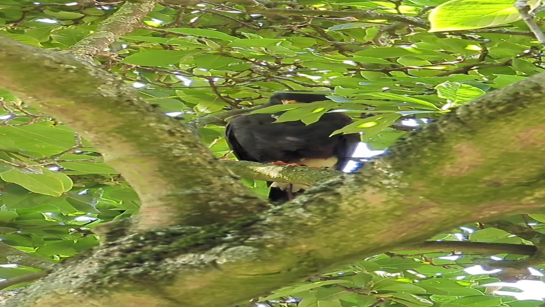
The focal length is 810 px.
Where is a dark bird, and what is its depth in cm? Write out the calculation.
Pixel: (291, 141)
Opposite edges: (225, 139), (357, 143)
Size in pixels = sqrt((357 - 225)**2 + (143 - 139)**2) = 132 px
True size ~ 19.0 cm
Depth = focal length * true size / size in pixels = 810 * 19.0 / 132 = 116.6 cm
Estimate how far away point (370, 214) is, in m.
0.589
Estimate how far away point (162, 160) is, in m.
0.633
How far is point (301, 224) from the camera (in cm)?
59.9
